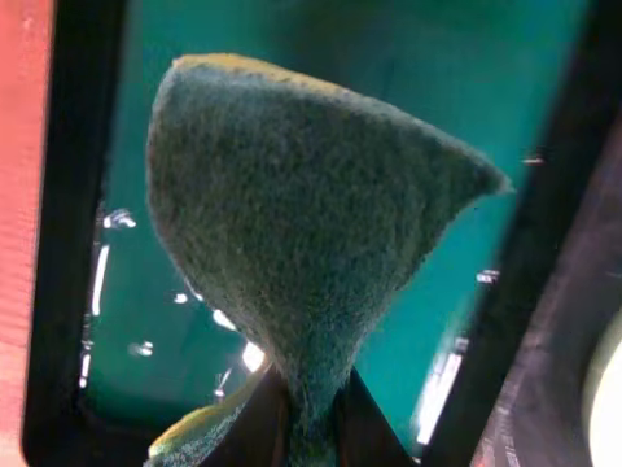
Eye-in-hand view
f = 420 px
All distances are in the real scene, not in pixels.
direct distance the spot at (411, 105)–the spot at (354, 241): 115mm
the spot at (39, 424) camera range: 175mm
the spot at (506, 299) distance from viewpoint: 181mm
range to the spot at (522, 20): 168mm
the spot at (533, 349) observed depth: 209mm
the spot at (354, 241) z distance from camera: 81mm
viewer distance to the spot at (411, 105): 176mm
